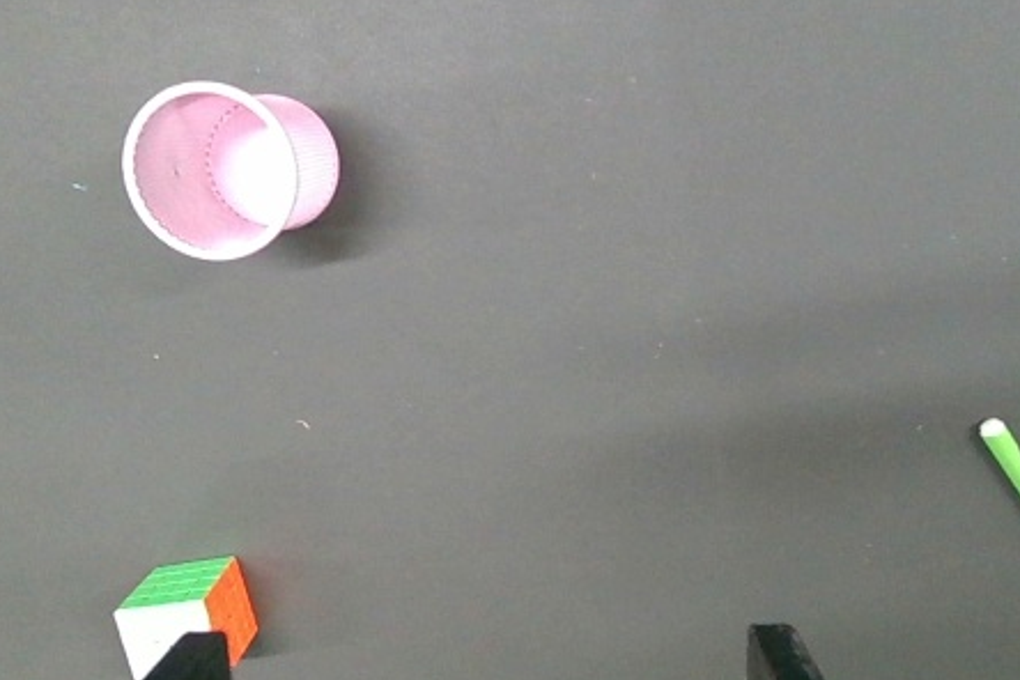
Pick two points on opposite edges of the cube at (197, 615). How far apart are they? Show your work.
Physical span ≈ 8.3 cm
Opposite edges: (119, 628), (250, 607)
Span in pixels = √((250 − 119)² + (628 − 607)²) = 133 px
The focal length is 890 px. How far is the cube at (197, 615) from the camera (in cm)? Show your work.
Distance = focal length × physical span ÷ span in pixels = 890 × 8.3 ÷ 133 = 55.5 cm
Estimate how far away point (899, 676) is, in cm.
61.5
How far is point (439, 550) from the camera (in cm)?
60.5
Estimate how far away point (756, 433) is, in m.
0.575
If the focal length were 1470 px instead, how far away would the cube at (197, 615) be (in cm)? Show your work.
Distance = focal length × physical span ÷ span in pixels = 1470 × 8.3 ÷ 133 = 91.7 cm
